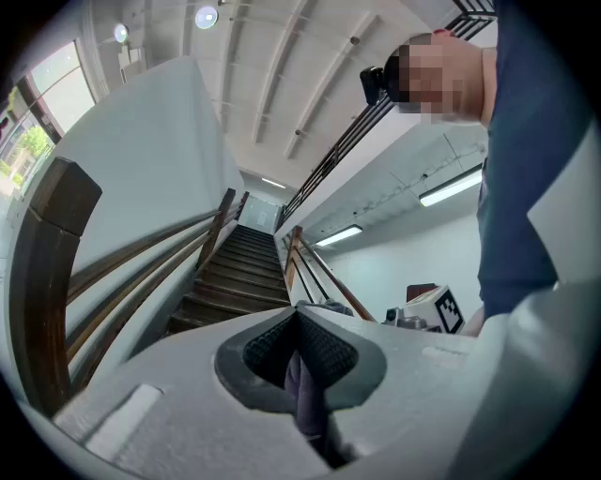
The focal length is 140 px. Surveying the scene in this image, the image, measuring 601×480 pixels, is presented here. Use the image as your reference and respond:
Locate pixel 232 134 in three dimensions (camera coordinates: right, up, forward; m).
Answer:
(-2.573, 4.010, 4.391)

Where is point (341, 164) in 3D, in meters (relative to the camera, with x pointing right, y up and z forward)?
(0.521, 0.940, 1.624)

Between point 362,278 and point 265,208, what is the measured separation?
17.495 feet

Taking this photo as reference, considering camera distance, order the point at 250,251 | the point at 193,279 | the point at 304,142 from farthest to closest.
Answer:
the point at 304,142, the point at 250,251, the point at 193,279

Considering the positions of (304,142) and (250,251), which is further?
(304,142)

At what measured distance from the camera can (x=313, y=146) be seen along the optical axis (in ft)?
14.97

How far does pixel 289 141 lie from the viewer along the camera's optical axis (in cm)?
453.7

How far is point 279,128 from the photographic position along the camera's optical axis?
162.43 inches

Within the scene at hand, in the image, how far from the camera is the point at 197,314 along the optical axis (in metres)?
1.05

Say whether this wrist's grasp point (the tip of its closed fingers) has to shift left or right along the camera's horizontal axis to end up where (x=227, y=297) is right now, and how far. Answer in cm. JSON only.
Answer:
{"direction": "left", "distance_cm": 81.6}

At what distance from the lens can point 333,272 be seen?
3171mm

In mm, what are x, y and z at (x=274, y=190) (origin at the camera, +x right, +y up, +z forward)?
(-1179, 2274, 6397)

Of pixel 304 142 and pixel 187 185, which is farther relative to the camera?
pixel 304 142

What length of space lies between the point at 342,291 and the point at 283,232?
2.46 metres

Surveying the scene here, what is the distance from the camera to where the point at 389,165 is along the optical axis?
108.8cm

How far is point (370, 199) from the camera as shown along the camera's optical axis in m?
1.86

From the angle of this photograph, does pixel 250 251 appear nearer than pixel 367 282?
No

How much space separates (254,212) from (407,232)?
18.867ft

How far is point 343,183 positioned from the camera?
146.6 centimetres

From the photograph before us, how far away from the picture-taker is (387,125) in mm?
950

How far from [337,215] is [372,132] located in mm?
1437

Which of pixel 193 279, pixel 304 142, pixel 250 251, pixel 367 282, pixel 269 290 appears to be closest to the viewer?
pixel 193 279

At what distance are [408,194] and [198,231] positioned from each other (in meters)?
2.68

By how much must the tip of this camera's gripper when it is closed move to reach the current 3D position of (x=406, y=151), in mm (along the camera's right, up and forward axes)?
(881, 790, 798)

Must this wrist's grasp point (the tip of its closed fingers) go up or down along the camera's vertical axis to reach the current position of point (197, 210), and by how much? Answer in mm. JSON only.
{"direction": "up", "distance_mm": 367}

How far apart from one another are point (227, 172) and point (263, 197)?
4754mm

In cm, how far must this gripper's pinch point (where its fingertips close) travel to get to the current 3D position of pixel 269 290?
189.2
